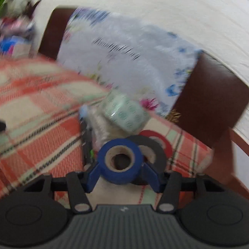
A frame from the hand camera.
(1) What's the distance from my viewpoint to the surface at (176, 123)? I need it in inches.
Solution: approximately 16.1 inches
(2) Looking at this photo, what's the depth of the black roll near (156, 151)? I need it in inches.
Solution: approximately 8.0 inches
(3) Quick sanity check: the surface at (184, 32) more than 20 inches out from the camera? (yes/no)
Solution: no
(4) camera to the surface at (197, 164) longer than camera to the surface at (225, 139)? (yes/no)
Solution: yes
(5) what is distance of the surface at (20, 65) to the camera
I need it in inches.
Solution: approximately 13.3 inches
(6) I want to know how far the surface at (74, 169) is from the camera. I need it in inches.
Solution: approximately 6.0 inches
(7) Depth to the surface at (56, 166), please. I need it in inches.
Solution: approximately 5.7 inches
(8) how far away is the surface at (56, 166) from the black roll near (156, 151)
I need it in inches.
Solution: approximately 5.4 inches
